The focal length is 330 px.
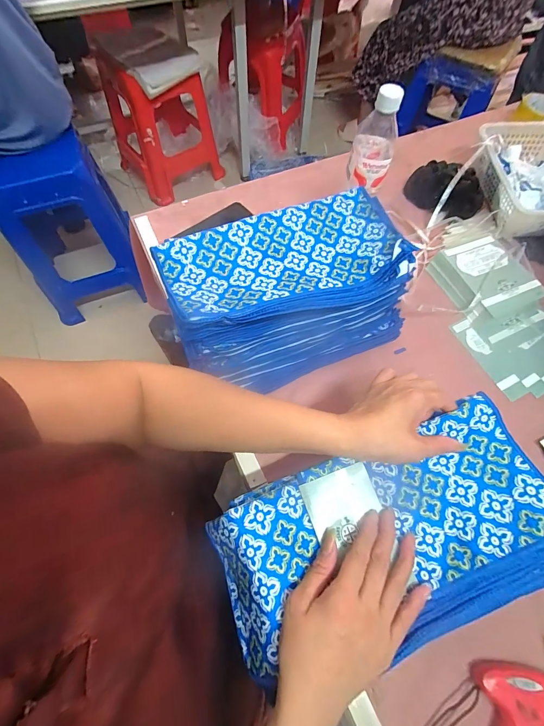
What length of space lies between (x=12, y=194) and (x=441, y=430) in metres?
1.18

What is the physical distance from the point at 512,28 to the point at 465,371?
1622 mm

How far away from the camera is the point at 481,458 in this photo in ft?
1.14

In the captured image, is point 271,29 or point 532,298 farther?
point 271,29

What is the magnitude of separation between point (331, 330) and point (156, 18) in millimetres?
2185

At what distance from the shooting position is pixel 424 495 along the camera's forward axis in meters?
0.34

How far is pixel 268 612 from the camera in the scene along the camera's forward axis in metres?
0.29

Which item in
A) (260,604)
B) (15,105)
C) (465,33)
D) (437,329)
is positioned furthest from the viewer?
(465,33)

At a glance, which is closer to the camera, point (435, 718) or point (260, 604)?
point (260, 604)

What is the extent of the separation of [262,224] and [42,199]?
86.5 cm

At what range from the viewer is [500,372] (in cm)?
52.6

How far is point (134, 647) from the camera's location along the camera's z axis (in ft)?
0.64

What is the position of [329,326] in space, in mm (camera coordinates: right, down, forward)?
(81, -51, 460)

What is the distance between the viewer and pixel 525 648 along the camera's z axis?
1.219ft

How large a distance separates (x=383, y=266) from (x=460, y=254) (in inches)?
11.01

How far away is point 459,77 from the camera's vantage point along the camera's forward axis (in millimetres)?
1341

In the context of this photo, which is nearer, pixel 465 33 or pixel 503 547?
pixel 503 547

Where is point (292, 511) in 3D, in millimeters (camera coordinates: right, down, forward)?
(21, 151, 333)

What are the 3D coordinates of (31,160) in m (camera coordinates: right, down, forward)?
(-0.675, -0.568, 0.922)

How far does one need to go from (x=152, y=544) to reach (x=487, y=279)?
625mm

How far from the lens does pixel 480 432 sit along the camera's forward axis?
346mm

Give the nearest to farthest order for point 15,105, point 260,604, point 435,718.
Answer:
point 260,604
point 435,718
point 15,105

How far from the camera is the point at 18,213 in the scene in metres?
0.95
